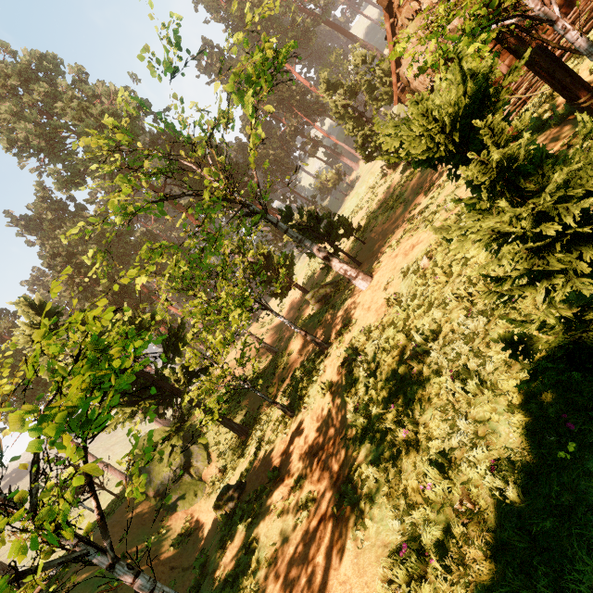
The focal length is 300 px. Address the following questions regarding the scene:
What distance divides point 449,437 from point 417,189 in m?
16.5

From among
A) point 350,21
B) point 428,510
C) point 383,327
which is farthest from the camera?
point 350,21

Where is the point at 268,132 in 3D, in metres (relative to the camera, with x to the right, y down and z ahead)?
(-5.80, -33.58, 60.88)

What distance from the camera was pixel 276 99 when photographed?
5391 centimetres

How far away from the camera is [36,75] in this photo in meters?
38.8

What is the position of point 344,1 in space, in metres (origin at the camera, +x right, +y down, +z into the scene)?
(11.93, -73.78, 74.12)

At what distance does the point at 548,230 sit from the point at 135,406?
1673 cm

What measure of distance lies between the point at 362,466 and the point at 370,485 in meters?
0.59

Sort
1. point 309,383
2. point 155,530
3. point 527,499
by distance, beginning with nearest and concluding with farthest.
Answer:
point 527,499
point 309,383
point 155,530

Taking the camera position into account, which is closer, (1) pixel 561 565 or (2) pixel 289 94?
(1) pixel 561 565

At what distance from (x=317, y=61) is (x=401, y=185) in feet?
224

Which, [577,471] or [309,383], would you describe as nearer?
[577,471]

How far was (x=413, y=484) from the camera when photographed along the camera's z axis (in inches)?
189

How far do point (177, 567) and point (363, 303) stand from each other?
14.8m

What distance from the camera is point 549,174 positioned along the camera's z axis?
2.24 meters

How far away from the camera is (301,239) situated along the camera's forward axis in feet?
45.7

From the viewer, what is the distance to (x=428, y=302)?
324 inches

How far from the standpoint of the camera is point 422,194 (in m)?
16.7

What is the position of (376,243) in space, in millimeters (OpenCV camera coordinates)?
(5204, -3459, 19250)

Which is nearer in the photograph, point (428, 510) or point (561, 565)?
point (561, 565)

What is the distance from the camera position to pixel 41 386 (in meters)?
32.1

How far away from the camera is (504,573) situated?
2.97 metres

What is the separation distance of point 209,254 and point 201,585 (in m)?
11.9
